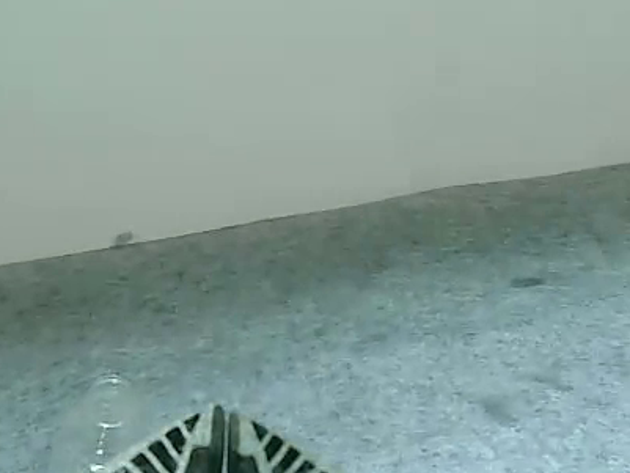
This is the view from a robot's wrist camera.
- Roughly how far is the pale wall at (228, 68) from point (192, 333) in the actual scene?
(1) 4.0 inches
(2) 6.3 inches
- 2
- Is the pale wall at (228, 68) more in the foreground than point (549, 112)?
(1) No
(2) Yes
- 2
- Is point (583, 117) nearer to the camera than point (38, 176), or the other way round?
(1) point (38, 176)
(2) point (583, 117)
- 1
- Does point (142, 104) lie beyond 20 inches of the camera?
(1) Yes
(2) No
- 2
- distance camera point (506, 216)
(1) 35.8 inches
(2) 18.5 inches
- 2
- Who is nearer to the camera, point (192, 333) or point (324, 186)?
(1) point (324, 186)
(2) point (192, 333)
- 2
